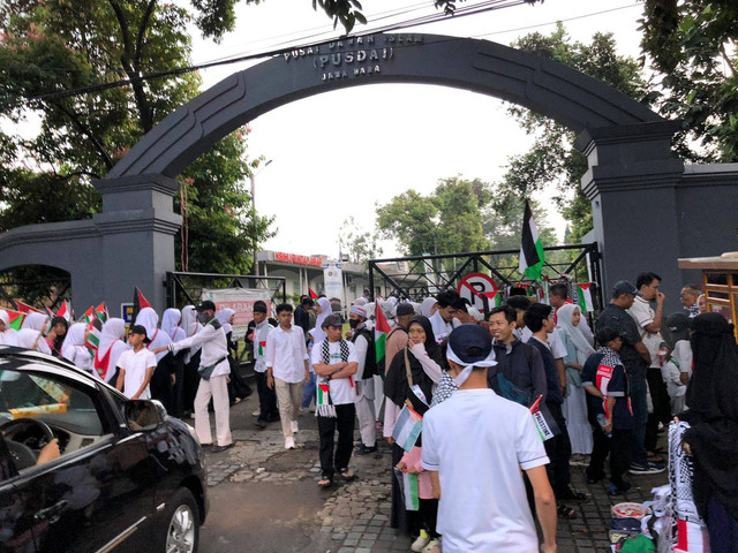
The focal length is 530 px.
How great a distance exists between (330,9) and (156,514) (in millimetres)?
3947

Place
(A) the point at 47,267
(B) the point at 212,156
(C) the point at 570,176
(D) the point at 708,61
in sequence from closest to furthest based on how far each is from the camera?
(D) the point at 708,61 < (A) the point at 47,267 < (B) the point at 212,156 < (C) the point at 570,176

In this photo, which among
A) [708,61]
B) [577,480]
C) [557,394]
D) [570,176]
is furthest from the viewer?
[570,176]

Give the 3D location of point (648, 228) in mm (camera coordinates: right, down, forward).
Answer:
(4152, -711, 7852)

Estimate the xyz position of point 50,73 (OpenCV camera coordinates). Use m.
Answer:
(-7.08, -4.52, 11.73)

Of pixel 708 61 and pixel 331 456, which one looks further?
pixel 708 61

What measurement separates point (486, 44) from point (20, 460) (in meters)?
8.28

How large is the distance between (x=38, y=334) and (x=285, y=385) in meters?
3.41

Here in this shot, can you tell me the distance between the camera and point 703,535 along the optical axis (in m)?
2.90

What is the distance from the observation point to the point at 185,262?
1351 centimetres

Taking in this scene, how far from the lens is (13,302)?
9.84 m

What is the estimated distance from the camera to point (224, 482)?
5879 mm

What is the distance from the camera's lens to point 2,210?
41.3 feet

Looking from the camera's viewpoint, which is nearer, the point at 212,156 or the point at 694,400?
the point at 694,400

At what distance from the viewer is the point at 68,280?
10508 millimetres

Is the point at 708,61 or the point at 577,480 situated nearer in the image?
the point at 577,480

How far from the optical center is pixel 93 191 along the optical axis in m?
14.1

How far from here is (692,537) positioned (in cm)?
290

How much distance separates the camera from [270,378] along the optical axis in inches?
282

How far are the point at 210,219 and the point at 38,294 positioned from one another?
4649 millimetres

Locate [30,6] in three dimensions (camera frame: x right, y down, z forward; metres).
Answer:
(-8.15, -6.51, 12.73)

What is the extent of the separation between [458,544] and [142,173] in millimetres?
9068

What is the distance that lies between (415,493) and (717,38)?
17.1 feet
